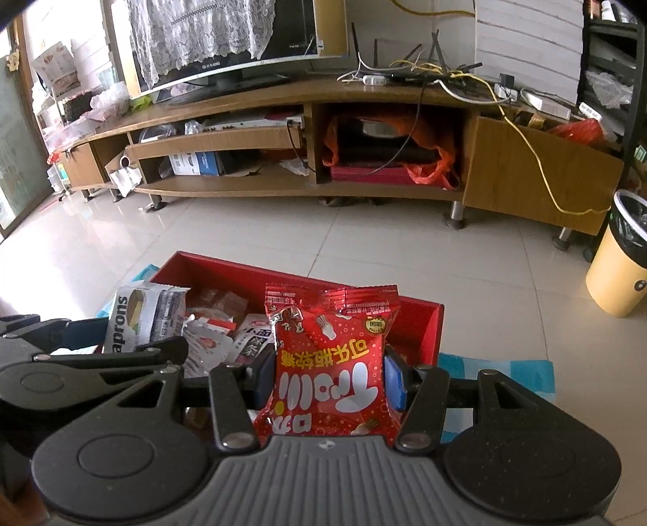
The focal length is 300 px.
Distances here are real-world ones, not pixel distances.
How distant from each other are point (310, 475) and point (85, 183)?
5.812 ft

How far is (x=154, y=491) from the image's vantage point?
0.119 feet

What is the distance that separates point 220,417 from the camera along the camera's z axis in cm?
6.4

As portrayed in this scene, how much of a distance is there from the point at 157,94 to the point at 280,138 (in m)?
0.949

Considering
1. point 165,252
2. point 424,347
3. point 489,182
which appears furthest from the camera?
point 165,252

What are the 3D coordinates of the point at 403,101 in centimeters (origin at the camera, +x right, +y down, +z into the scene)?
(18.1, -41.8, 60.1)

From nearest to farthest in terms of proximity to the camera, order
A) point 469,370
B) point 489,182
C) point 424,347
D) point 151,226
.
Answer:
point 424,347 < point 469,370 < point 489,182 < point 151,226

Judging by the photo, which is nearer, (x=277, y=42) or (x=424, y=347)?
(x=424, y=347)

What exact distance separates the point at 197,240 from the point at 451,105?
822 mm

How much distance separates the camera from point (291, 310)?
14.8cm

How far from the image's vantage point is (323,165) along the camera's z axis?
786 mm

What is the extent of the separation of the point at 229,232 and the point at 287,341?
0.844 metres

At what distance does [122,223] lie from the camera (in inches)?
41.98

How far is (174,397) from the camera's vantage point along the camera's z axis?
69mm

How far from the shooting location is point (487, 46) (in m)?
0.632

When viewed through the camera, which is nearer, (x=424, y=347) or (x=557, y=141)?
(x=424, y=347)

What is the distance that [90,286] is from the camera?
821 mm

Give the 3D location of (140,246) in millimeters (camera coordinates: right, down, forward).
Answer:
(-661, -124, 929)

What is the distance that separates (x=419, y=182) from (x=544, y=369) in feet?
1.869

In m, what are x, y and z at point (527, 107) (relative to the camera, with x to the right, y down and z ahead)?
(0.503, -0.434, 0.535)

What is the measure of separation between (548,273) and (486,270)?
211 millimetres

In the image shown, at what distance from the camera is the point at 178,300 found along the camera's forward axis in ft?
0.603

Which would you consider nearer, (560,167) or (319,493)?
(319,493)
